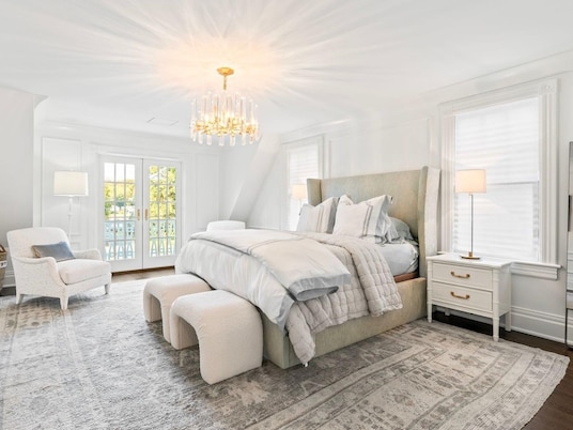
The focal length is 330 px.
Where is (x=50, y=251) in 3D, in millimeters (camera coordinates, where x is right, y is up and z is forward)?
(-2761, -430, 3646)

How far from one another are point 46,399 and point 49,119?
14.1ft

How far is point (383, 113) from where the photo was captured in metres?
4.28

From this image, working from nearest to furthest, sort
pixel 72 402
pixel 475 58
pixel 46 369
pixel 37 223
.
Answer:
pixel 72 402
pixel 46 369
pixel 475 58
pixel 37 223

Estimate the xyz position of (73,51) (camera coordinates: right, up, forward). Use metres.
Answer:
(-1.75, 1.34, 2.55)

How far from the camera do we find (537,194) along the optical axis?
3.09m

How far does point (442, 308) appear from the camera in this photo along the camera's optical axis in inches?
143

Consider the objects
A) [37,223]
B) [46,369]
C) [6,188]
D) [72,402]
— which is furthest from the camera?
[37,223]

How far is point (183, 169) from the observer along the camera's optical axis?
248 inches

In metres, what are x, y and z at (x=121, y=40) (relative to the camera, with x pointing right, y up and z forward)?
(-1.25, 1.32, 2.37)

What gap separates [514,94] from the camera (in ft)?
10.4

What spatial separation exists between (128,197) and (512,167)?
18.1 ft

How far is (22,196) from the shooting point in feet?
12.9

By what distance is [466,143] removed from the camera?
3.55m

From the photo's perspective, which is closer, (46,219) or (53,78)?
(53,78)

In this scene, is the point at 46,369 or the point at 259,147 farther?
the point at 259,147

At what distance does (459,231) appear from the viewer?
3.64 m

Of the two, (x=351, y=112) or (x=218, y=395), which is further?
(x=351, y=112)

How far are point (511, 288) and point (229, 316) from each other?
2.71 meters

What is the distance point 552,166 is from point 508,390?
194 centimetres

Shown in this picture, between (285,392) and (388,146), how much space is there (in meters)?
3.24

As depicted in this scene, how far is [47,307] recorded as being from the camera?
3414 millimetres

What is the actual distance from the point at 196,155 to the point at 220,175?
0.66 m
